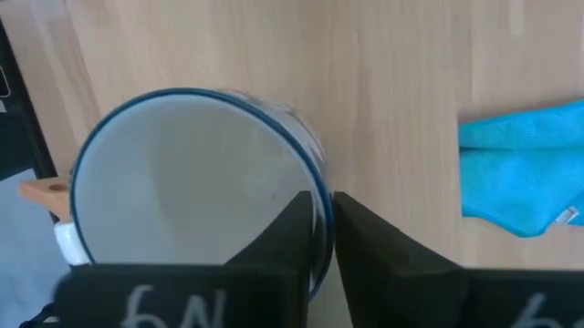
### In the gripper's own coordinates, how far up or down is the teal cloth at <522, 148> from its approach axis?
Down 1.2 inches.

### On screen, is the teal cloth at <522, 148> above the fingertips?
Yes.

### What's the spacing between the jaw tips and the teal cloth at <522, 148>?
Approx. 10.7 inches.

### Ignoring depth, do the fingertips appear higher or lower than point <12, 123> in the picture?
Lower.

